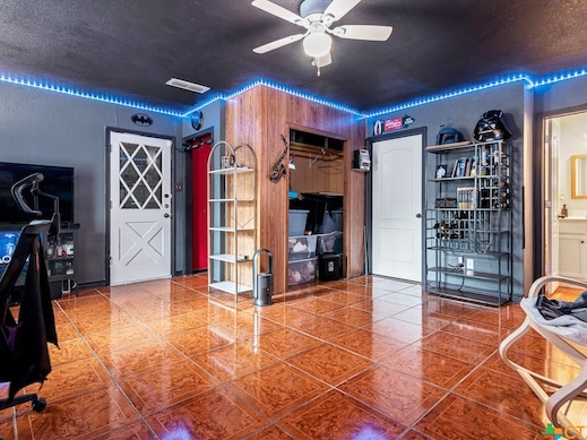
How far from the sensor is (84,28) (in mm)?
2875

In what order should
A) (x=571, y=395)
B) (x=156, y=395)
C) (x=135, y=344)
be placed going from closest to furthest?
(x=571, y=395)
(x=156, y=395)
(x=135, y=344)

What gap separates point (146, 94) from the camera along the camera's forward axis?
15.0 ft

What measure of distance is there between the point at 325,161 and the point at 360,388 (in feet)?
13.5

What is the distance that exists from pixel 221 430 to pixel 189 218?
4.21 meters

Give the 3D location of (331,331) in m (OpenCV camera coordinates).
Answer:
(0.33, 0.97, 3.06)

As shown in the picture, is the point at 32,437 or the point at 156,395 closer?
the point at 32,437

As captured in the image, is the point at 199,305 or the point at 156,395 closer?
the point at 156,395

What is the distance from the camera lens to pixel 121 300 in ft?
13.4

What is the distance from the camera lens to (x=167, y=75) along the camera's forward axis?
3.91 m

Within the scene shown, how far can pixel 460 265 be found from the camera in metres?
4.60

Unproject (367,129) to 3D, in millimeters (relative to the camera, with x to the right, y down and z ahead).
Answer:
(1181, -1461, 5680)

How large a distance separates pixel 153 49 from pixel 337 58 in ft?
5.91

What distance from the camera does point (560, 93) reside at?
410 centimetres

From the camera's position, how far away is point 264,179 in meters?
4.20

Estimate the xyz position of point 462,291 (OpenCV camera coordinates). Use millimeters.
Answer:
(2115, 896, 4490)

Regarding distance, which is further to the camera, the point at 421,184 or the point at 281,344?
the point at 421,184

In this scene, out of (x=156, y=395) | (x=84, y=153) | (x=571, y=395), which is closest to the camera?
(x=571, y=395)

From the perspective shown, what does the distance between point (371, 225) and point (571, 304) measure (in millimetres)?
3536

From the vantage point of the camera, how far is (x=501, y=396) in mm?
2020

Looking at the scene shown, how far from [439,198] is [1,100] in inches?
216

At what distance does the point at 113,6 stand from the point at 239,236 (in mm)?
2726

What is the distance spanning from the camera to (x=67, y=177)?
4270 millimetres
